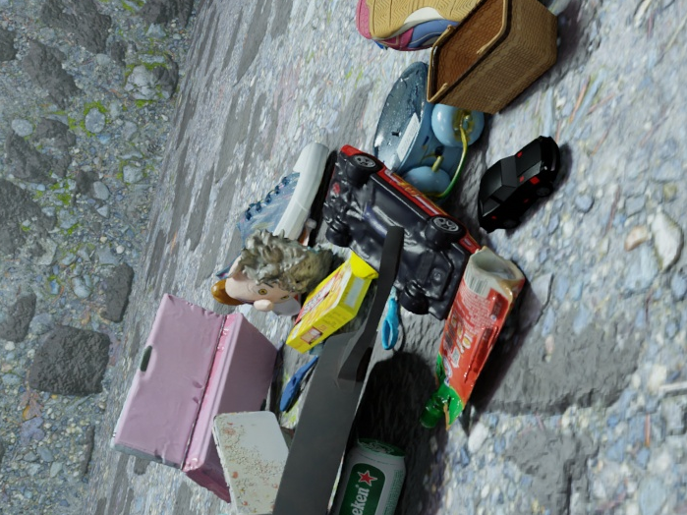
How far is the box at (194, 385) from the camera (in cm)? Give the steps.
Edges: (240, 313), (183, 472)
Real size ≈ 20.5 cm
Apparent size = √((240 - 183)² + (472 - 313)²) = 169 px
Focal length ≈ 900 px
Distance = focal length × real size / apparent size = 900 × 20.5 / 169 = 109.2 cm
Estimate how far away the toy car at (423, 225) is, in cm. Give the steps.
Edges: (326, 184), (458, 285)
Real size ≈ 14.3 cm
Apparent size = √((458 - 326)² + (285 - 184)²) = 166 px
Distance = focal length × real size / apparent size = 900 × 14.3 / 166 = 77.5 cm
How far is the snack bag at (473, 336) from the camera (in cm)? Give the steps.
Edges: (504, 258), (423, 425)
Real size ≈ 14.4 cm
Apparent size = √((504 - 423)² + (425 - 258)²) = 186 px
Distance = focal length × real size / apparent size = 900 × 14.4 / 186 = 69.7 cm
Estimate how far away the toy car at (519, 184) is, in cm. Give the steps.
Edges: (479, 221), (558, 145)
Real size ≈ 8.3 cm
Apparent size = √((558 - 479)² + (221 - 145)²) = 110 px
Distance = focal length × real size / apparent size = 900 × 8.3 / 110 = 67.9 cm
